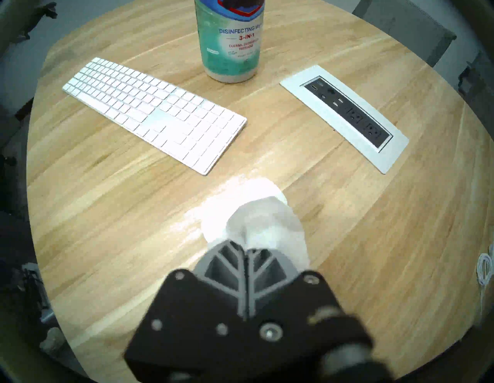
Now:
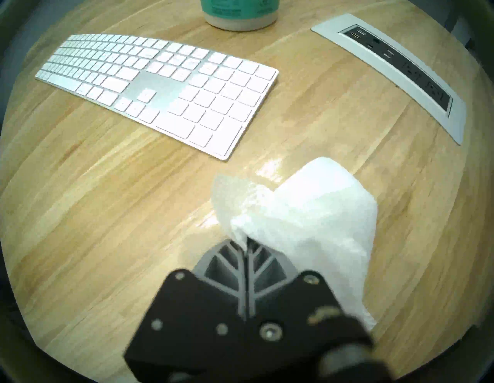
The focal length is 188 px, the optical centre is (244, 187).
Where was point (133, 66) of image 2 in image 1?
[150, 103]
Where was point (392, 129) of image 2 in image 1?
[318, 162]
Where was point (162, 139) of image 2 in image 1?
[167, 158]
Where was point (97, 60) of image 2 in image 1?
[122, 91]
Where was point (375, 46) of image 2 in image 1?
[327, 96]
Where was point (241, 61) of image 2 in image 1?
[223, 110]
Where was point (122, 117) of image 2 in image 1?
[141, 140]
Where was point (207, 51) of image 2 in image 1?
[202, 99]
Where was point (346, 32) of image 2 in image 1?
[306, 85]
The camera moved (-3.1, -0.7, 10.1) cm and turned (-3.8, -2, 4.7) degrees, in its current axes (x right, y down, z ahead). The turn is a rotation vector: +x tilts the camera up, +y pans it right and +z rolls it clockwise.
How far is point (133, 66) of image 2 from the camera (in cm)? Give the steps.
Match in image 1: (150, 103)
Lens distortion: too large to triangulate
Depth: about 19.3 cm
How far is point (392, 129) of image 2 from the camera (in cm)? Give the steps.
Match in image 1: (318, 162)
Lens distortion: too large to triangulate
Depth: about 16.8 cm
